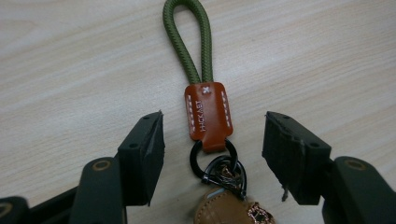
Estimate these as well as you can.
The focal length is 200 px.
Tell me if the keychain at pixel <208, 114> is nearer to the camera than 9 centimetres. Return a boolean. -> false
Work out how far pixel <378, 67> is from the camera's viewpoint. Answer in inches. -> 5.8 inches
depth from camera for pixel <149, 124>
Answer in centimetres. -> 8.4 centimetres
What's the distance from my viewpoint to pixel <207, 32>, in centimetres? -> 13.3 centimetres
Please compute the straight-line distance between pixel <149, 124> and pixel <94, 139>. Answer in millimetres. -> 57 millimetres
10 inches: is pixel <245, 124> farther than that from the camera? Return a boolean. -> false
